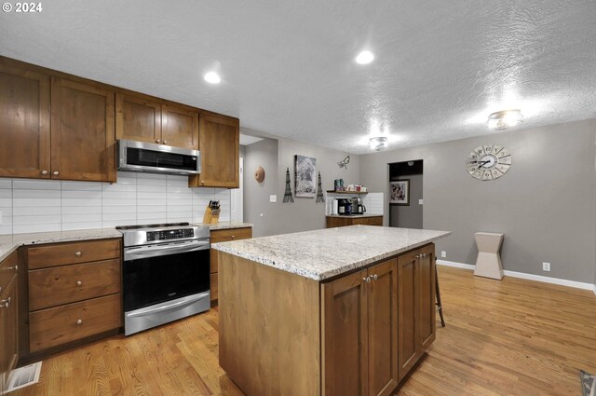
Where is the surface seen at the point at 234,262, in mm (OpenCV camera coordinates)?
(-391, 394, 1567)

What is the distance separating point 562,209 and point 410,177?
287cm

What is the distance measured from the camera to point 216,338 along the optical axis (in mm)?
2242

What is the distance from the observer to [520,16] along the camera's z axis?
1.50 metres

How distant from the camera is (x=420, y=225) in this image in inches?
235

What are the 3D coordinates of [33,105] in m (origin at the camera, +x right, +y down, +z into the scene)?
(-2.14, -0.75, 2.07)

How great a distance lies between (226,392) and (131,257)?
140 centimetres

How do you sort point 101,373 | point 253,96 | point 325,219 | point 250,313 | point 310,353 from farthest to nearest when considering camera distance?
point 325,219 > point 253,96 > point 101,373 > point 250,313 > point 310,353

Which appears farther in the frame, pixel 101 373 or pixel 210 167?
pixel 210 167

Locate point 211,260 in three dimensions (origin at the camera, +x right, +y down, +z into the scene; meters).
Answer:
(-0.95, 0.69, 2.82)

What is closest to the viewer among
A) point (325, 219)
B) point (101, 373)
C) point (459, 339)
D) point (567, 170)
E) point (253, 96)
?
point (101, 373)

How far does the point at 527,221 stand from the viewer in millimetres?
3830

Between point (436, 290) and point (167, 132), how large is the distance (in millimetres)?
3140

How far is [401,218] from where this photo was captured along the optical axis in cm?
630

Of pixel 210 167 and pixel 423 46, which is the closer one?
pixel 423 46

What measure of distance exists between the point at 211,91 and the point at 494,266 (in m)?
4.56

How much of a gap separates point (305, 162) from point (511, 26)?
3448mm

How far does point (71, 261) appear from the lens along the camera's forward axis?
2020mm

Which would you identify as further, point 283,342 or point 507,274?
point 507,274

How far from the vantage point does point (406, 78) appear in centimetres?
229

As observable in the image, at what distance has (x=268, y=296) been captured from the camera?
132 cm

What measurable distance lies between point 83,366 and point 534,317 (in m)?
4.06

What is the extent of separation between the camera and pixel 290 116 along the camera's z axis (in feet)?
11.0
